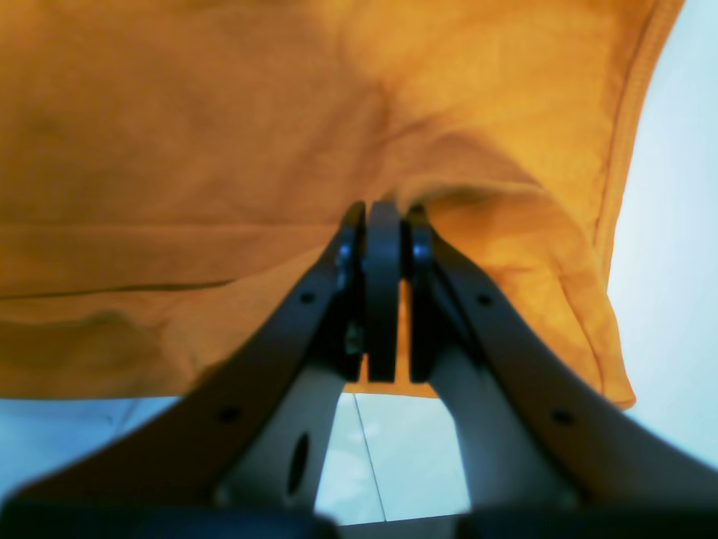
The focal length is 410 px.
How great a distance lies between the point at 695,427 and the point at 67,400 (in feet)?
1.106

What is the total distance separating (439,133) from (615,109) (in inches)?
2.73

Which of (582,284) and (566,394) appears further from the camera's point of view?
(582,284)

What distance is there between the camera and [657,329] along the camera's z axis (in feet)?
0.632

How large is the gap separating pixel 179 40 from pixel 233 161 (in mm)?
48

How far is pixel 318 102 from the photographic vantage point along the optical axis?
0.162 metres

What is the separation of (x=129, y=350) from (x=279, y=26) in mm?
158

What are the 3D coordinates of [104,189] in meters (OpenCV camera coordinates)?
(-0.105, -0.033, 0.180)

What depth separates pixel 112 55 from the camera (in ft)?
0.545

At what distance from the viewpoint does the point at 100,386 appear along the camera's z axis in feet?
0.706

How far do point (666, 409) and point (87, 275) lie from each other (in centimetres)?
29.7

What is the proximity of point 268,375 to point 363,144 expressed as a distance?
0.119m

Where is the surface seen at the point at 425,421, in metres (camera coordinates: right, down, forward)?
(0.038, 0.084, 0.225)

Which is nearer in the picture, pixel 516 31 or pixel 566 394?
pixel 566 394

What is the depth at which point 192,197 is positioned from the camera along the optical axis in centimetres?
17.7

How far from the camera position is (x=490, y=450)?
0.069 m

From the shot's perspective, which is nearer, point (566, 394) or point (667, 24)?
point (566, 394)

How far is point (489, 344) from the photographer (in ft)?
0.229

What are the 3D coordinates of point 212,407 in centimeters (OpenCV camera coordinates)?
(-2.1, 2.0, 6.1)

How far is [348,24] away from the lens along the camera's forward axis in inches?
6.09

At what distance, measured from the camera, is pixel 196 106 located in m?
0.168
